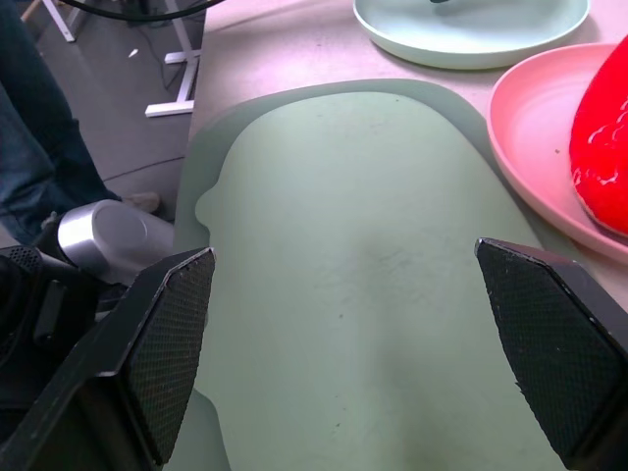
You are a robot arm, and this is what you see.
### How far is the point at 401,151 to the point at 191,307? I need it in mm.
~197 millimeters

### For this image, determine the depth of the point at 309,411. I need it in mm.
Close to 158 millimeters.

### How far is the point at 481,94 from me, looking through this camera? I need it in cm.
I'd estimate 27.5 centimeters.

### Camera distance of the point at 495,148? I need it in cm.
It's about 21.2 centimeters away.

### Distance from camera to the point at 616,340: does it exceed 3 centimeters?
yes

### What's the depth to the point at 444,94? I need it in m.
About 0.279 meters.

